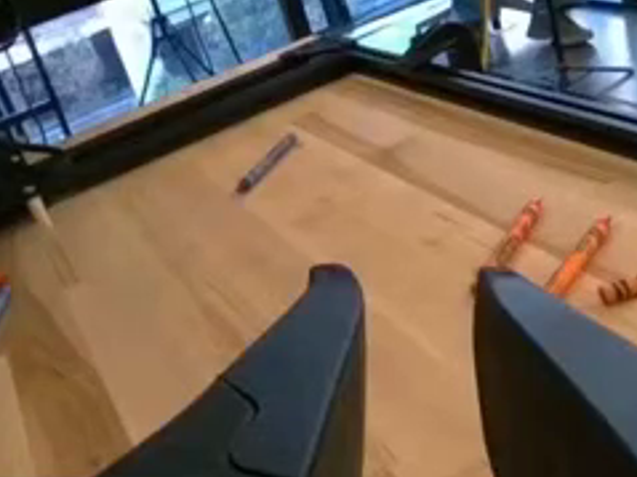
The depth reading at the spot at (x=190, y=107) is 81.9 cm.
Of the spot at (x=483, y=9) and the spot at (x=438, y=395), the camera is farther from the spot at (x=483, y=9).
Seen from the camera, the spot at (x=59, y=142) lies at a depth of 81.2 cm.
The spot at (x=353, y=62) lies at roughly 80.9 cm from the camera.
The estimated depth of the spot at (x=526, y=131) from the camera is 58.2 cm.
